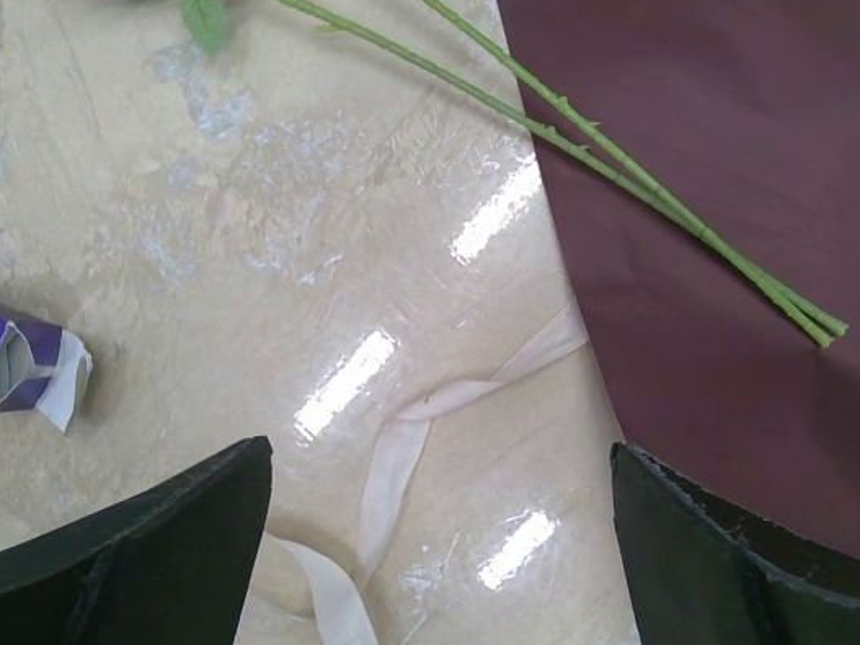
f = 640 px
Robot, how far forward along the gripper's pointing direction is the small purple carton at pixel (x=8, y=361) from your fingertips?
around 11.8 cm
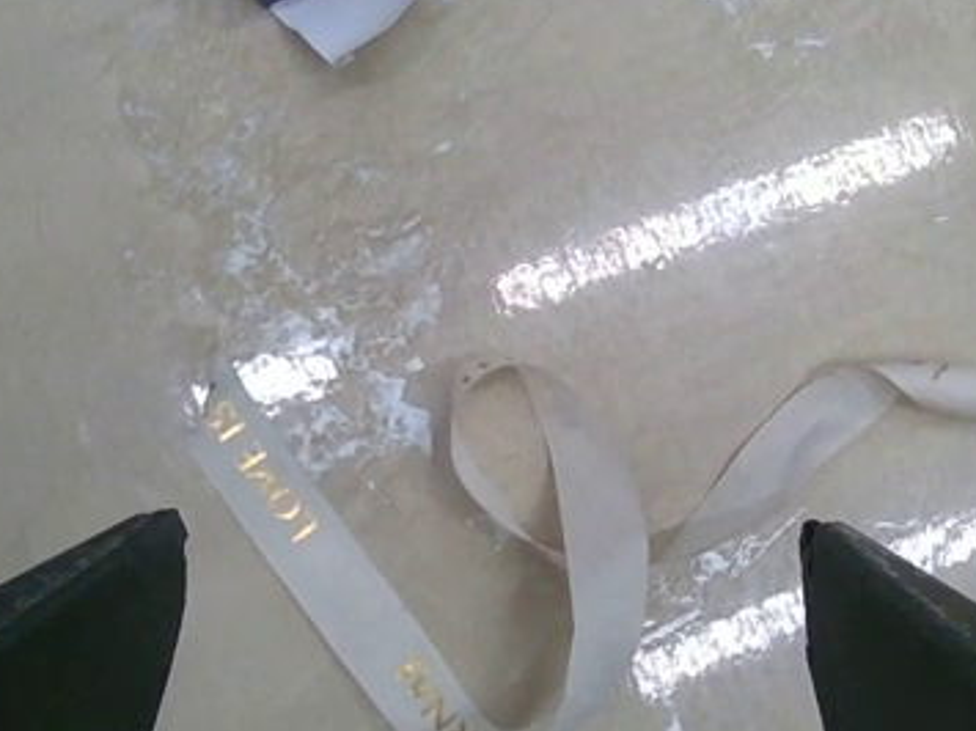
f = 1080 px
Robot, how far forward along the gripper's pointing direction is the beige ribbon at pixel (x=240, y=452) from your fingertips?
around 12.2 cm
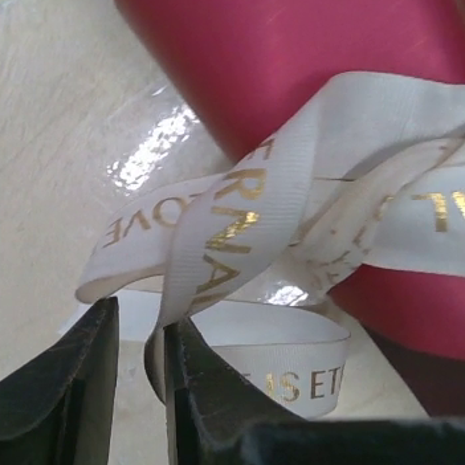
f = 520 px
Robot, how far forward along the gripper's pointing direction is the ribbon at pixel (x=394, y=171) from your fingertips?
around 0.5 cm
